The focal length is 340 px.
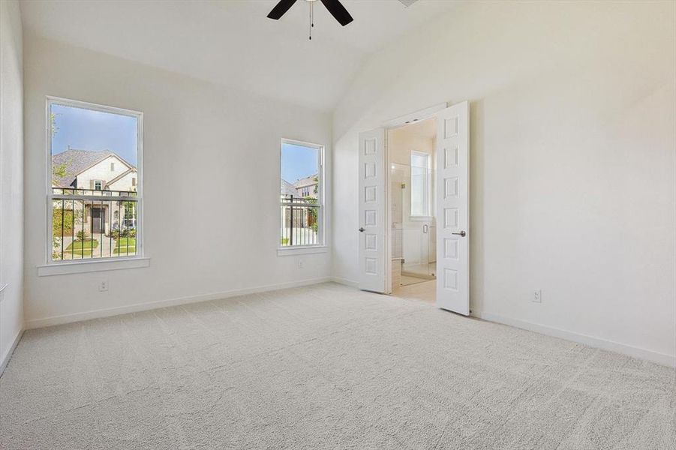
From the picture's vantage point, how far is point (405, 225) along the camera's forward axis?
6.59 metres

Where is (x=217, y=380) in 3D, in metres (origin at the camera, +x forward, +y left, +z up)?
(2.31, 0.83, -1.07)

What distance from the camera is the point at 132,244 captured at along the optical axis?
13.2 feet

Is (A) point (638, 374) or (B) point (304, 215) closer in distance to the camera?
(A) point (638, 374)

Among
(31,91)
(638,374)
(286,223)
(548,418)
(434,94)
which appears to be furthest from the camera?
(286,223)

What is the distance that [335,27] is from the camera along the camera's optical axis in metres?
4.38

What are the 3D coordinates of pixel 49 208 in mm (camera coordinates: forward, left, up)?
(3494, 2992, 167)

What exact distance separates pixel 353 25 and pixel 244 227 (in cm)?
308

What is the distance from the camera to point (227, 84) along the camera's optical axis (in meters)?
4.62

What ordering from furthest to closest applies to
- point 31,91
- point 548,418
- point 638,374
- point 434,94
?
1. point 434,94
2. point 31,91
3. point 638,374
4. point 548,418

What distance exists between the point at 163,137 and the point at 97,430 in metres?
3.31

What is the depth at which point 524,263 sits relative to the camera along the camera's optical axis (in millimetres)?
3426

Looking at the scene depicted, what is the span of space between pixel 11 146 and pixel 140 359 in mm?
2030

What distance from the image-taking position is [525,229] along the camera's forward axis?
11.2 feet

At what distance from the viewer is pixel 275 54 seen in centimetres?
455

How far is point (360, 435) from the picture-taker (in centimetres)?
173

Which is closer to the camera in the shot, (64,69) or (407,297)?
(64,69)

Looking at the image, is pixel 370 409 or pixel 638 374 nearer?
pixel 370 409

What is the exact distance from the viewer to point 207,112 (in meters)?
4.48

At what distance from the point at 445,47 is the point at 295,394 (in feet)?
13.6

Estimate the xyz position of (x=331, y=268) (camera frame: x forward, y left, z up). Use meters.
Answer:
(5.87, 0.12, -0.75)

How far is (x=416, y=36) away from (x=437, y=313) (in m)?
3.59

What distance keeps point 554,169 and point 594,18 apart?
130 centimetres
